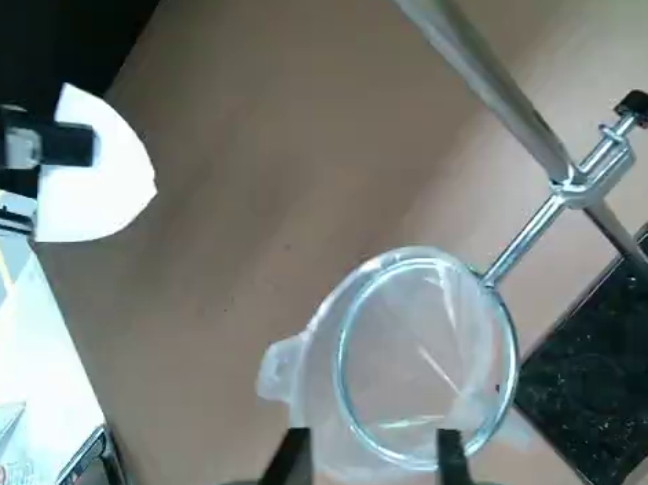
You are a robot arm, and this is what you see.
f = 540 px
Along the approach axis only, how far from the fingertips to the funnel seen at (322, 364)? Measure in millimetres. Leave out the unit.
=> 61
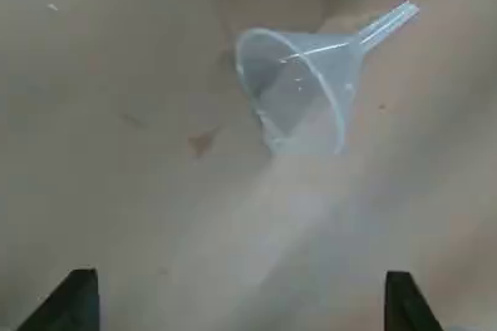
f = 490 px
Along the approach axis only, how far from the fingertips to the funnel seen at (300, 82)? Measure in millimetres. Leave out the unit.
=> 193
